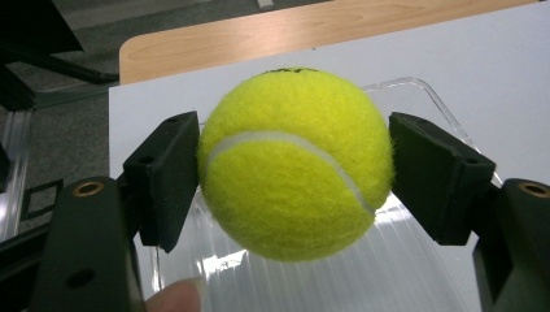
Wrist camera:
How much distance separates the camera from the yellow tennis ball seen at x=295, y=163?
The camera is 65 mm from the yellow tennis ball seen at x=295, y=163.

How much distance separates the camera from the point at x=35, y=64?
The camera is 1002 mm from the point at x=35, y=64.

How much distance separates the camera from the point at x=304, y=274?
The camera is 172 mm from the point at x=304, y=274.

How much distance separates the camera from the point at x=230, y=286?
The camera is 167 mm from the point at x=230, y=286.

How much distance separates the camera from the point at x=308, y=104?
The camera is 69 mm from the point at x=308, y=104.

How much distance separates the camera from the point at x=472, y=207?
The camera is 74 mm from the point at x=472, y=207.

